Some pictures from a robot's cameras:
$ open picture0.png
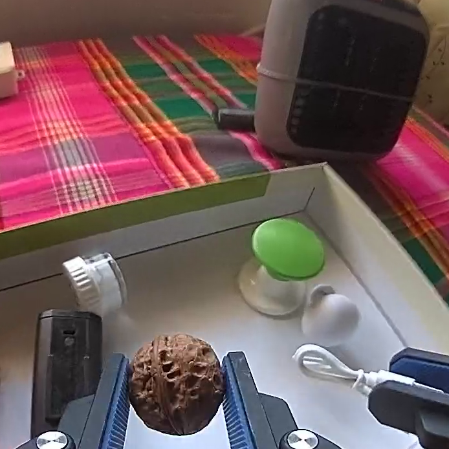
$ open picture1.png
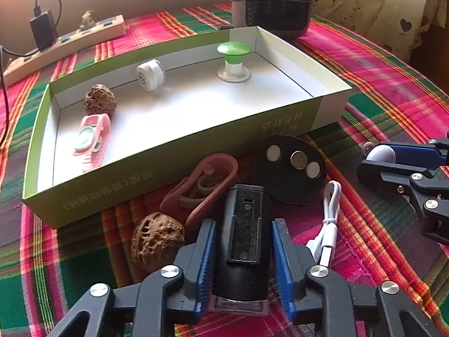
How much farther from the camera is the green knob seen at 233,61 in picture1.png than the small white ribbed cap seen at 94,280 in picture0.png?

0.064 meters.

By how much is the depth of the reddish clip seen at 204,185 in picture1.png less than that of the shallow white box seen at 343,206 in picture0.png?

0.062 meters.

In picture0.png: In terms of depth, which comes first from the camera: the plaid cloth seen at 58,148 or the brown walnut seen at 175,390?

The brown walnut.

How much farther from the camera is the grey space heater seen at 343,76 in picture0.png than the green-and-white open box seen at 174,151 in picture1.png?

0.087 meters.

